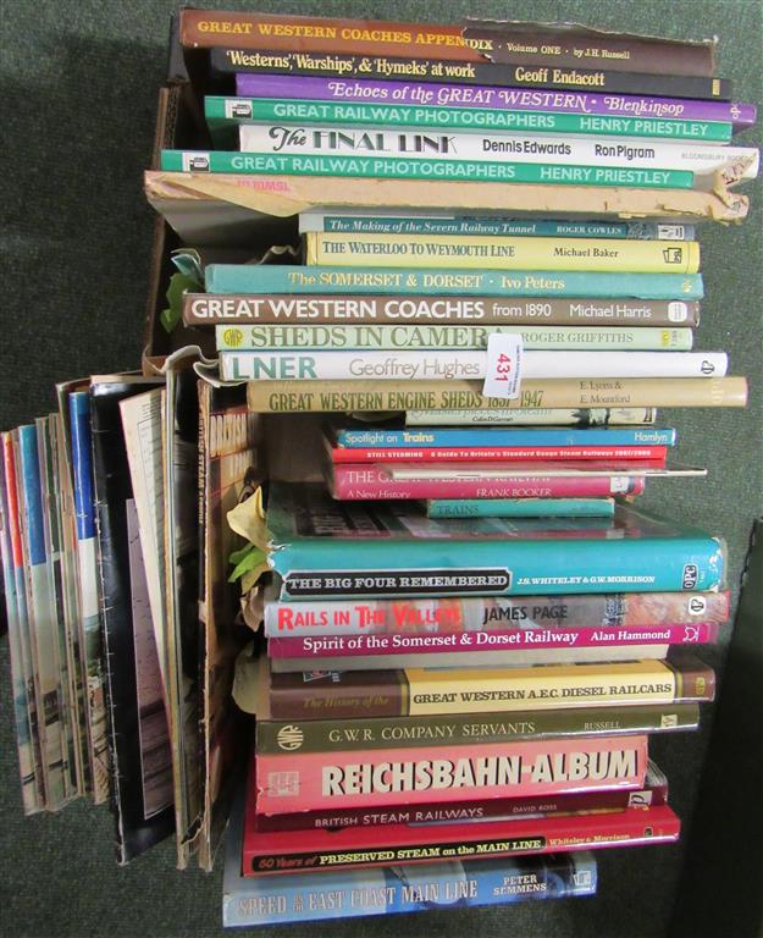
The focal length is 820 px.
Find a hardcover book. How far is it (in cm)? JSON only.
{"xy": [471, 553], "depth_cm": 46.2}
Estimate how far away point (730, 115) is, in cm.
47.8
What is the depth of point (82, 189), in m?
0.60
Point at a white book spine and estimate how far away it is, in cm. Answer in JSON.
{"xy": [496, 149], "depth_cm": 46.7}
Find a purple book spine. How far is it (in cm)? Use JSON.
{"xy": [488, 99], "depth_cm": 46.4}
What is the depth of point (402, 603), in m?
0.46
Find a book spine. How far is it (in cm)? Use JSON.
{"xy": [442, 196], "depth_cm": 45.2}
